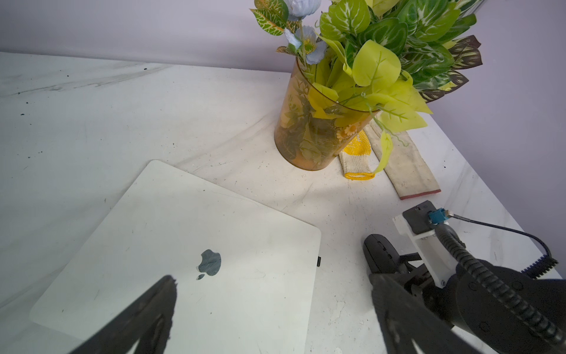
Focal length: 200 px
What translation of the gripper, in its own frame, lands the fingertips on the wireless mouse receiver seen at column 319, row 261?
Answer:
Right 6.5 cm, down 17.3 cm and forward 16.5 cm
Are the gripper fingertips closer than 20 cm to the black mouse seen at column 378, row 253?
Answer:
No
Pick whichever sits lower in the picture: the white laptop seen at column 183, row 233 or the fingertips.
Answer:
The fingertips
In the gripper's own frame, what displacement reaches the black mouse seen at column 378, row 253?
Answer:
Right 17.0 cm, down 17.8 cm and forward 18.4 cm
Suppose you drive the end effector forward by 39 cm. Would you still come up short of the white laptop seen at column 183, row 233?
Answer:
No
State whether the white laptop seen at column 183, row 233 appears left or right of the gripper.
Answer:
Left
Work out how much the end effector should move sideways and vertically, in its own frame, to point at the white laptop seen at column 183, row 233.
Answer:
Left 13.6 cm and down 11.1 cm
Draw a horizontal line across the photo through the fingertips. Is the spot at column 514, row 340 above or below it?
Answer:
Below
